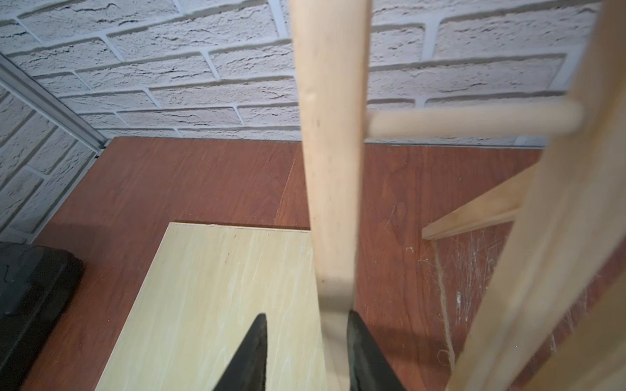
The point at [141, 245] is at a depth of 40cm.
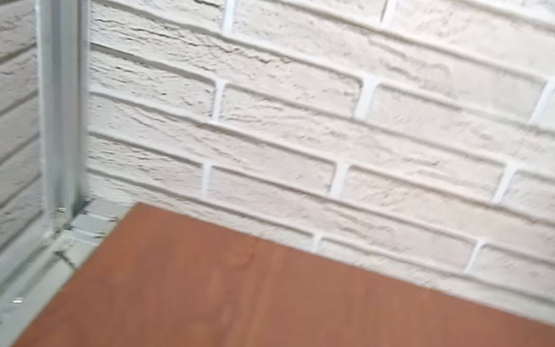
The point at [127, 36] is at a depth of 49cm.
